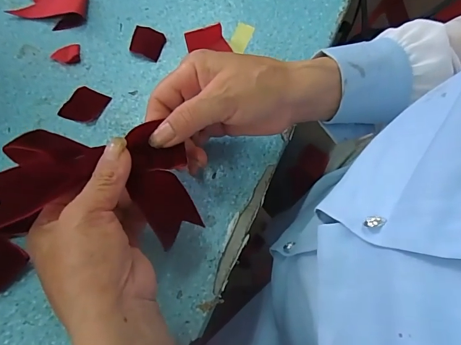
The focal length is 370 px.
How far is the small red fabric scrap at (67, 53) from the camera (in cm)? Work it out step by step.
Opposite edges: (50, 55), (80, 55)
True size ~ 2.8 cm
Size in pixels = 80 - 50 = 30 px
Distance = focal length * true size / size in pixels = 370 * 2.8 / 30 = 34.5 cm
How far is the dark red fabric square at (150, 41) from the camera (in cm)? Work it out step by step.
Opposite edges: (132, 36), (163, 49)
True size ~ 3.3 cm
Size in pixels = sqrt((163 - 132)**2 + (49 - 36)**2) = 34 px
Distance = focal length * true size / size in pixels = 370 * 3.3 / 34 = 35.9 cm
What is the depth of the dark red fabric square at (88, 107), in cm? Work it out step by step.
Opposite edges: (57, 114), (111, 98)
True size ~ 5.1 cm
Size in pixels = sqrt((111 - 57)**2 + (114 - 98)**2) = 56 px
Distance = focal length * true size / size in pixels = 370 * 5.1 / 56 = 33.7 cm
